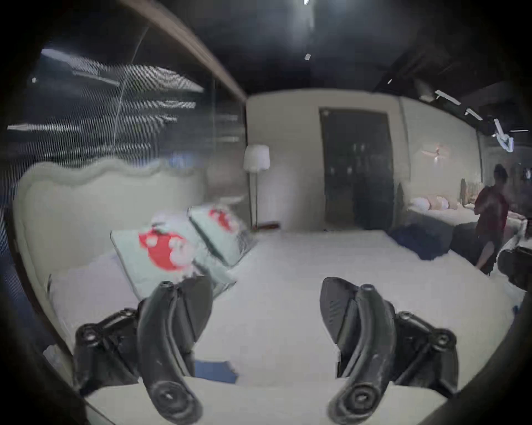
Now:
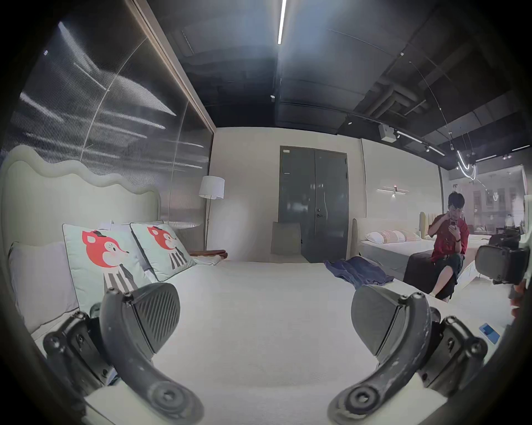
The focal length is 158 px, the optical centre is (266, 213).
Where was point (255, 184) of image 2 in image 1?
[298, 150]
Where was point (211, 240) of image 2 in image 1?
[261, 211]
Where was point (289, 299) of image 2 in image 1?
[366, 272]
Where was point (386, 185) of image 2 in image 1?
[429, 148]
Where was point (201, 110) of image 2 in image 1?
[230, 81]
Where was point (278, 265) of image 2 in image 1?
[340, 235]
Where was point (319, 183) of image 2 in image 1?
[363, 146]
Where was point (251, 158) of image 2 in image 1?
[290, 123]
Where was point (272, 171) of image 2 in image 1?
[314, 135]
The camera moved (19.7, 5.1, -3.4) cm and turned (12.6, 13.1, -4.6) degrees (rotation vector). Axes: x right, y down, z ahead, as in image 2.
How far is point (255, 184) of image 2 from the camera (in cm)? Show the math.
Match in image 1: (298, 150)
Lens distortion: small
Corrected for the turn = (298, 150) rotated by (-12.6, -13.1, 4.6) degrees = (264, 190)
Shift in x = 264 - 255 = 9 px, too small to triangulate
Depth by eye ≈ 289.6 cm
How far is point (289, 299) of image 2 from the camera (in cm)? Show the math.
Match in image 1: (366, 272)
Lens distortion: too large to triangulate
Depth by eye ≈ 66.8 cm
